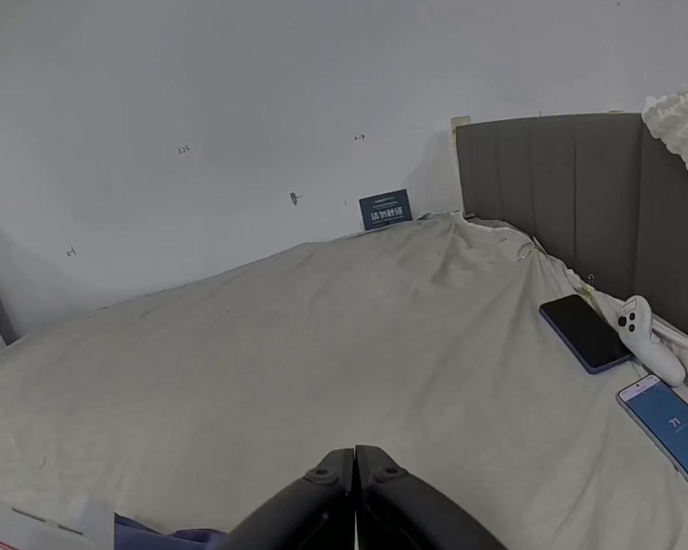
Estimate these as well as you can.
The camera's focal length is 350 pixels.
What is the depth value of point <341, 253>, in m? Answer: 1.033 m, roughly.
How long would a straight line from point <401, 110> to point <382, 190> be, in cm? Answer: Around 30.0 cm, point to point.
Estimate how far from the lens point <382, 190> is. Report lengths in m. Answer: Somewhere near 1.232 m.
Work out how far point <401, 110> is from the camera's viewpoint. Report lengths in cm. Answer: I'd estimate 113.8 cm.
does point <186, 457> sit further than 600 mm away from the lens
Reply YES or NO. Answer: NO
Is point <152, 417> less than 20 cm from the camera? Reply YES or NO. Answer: NO
